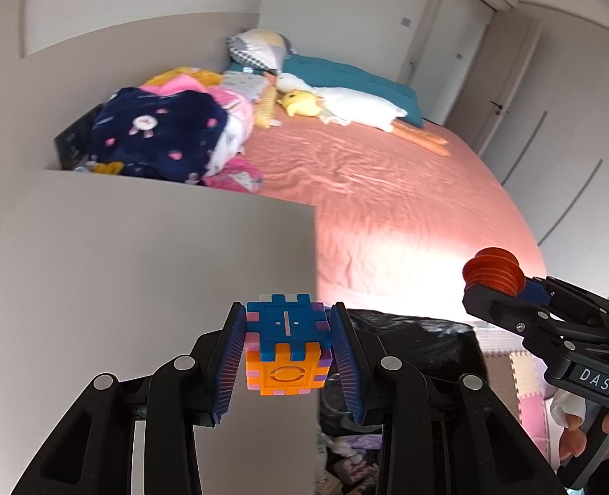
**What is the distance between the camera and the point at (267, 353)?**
About 0.11 m

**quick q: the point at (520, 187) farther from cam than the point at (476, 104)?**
No

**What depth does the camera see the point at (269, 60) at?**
About 1.39 m

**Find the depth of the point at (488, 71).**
About 1.92 m

